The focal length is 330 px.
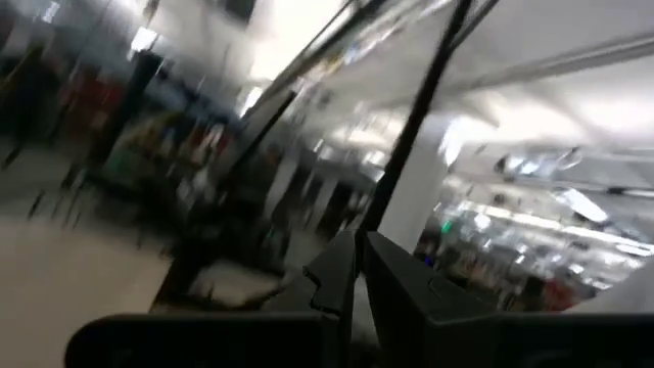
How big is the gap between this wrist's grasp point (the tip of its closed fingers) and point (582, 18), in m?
2.87

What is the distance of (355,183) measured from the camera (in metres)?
4.56

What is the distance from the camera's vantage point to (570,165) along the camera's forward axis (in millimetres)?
3698

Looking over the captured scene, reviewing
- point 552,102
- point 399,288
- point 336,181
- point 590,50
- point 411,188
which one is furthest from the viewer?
point 336,181

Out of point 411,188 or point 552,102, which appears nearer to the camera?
point 552,102

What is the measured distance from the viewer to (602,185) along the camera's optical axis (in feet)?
12.24

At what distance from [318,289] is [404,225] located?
153.91 inches

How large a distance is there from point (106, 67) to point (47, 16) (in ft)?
2.31

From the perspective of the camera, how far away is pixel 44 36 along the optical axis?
372.2 centimetres

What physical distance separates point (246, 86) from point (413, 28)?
224.3cm

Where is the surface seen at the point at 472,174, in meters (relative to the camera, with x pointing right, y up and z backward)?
(2.101, 0.192, -4.854)

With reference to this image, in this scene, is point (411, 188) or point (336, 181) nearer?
point (411, 188)

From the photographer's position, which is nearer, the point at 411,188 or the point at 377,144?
the point at 411,188

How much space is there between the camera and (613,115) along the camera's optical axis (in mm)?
2806

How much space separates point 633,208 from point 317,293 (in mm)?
5011

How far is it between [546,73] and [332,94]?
265.3 cm

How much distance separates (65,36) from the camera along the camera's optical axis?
3.82 metres

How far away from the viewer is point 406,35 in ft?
9.90

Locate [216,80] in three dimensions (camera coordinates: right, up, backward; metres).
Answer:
(-1.450, 1.366, -4.206)

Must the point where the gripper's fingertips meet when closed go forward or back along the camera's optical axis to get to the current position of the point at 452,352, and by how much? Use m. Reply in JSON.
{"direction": "back", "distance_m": 0.063}

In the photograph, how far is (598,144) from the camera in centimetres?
324.0

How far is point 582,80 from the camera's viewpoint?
2.64m

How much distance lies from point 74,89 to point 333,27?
345.0 cm

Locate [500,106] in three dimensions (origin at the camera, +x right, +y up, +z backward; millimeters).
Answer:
(1821, 860, -3515)

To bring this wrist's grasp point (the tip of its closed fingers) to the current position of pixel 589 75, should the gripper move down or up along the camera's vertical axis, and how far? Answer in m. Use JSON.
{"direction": "up", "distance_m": 0.902}

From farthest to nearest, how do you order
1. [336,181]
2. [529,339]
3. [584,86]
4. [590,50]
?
[336,181]
[584,86]
[590,50]
[529,339]

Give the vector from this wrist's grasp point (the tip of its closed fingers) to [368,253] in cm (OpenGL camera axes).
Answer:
(0.1, 0.0, 1.5)
